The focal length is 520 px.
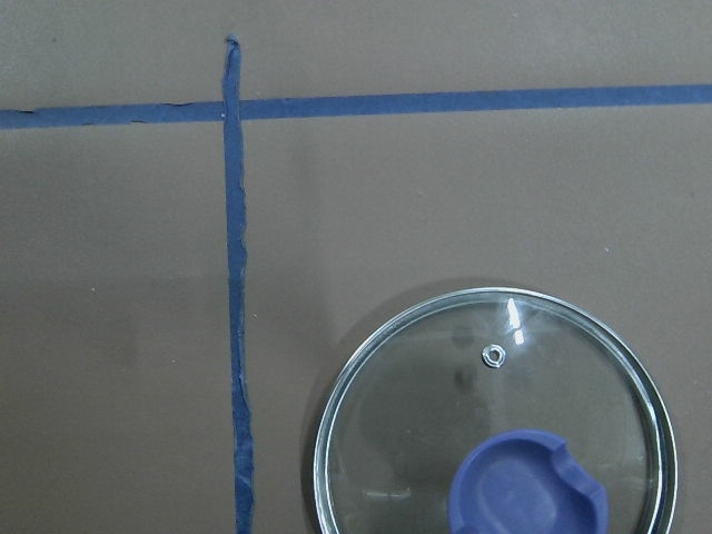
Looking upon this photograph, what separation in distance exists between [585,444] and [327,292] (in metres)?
0.146

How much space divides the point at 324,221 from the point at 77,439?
160 millimetres

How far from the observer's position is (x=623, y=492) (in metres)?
0.252

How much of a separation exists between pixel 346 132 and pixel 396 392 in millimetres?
130

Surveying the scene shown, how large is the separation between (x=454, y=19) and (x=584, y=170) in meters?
0.100

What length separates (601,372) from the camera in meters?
0.253

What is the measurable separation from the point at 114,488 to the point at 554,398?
0.218 meters

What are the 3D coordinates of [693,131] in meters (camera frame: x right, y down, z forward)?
(0.170, -0.070, 0.260)

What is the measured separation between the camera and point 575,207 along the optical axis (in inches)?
10.16

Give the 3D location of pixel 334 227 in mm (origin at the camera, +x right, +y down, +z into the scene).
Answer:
(-11, -21, 256)

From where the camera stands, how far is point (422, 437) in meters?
0.251

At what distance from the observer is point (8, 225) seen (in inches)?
9.95

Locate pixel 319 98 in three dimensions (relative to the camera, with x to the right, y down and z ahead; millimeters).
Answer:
(-18, -85, 258)

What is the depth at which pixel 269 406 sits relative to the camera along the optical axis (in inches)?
9.92

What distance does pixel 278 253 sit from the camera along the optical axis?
25.5 centimetres

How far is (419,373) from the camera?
0.253 metres

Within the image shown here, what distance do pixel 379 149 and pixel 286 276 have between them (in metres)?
0.078

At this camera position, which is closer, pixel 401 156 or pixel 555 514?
pixel 555 514

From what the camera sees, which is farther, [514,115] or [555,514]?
[514,115]

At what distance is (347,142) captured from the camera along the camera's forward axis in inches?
10.13

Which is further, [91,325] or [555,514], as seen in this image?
[91,325]
